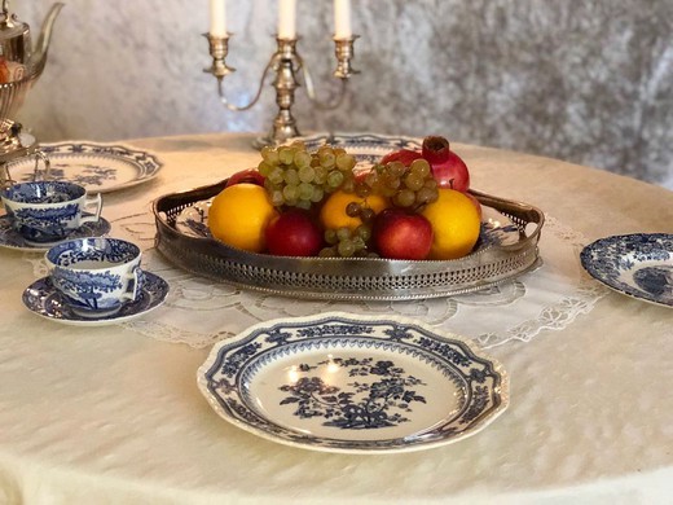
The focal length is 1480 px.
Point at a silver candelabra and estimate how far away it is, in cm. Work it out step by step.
Position in the image: (282, 80)
Endpoints: (203, 70), (357, 73)
Apparent span = sqrt((357 - 203)^2 + (73 - 70)^2) = 154 px
True span: about 23.1 cm
Distance = focal length * true span / apparent span = 1480 * 23.1 / 154 = 222.0 cm
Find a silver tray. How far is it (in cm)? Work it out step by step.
Position in the image: (347, 269)
Endpoints: (157, 246), (533, 266)
Apparent span = sqrt((533 - 157)^2 + (266 - 246)^2) = 377 px
True span: about 39.9 cm
Distance = focal length * true span / apparent span = 1480 * 39.9 / 377 = 156.6 cm
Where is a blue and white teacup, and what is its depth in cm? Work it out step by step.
Position in the image: (96, 273)
Endpoints: (47, 264), (141, 281)
Apparent span = sqrt((141 - 47)^2 + (281 - 264)^2) = 96 px
True span: about 9.6 cm
Distance = focal length * true span / apparent span = 1480 * 9.6 / 96 = 148.0 cm
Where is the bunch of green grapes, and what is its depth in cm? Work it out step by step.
Position in the image: (304, 174)
Endpoints: (264, 176), (352, 170)
Apparent span = sqrt((352 - 264)^2 + (176 - 170)^2) = 88 px
True span: about 9.4 cm
Distance = focal length * true span / apparent span = 1480 * 9.4 / 88 = 158.1 cm
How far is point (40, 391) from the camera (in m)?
1.363
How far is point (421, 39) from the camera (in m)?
2.934
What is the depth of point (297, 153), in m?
1.583
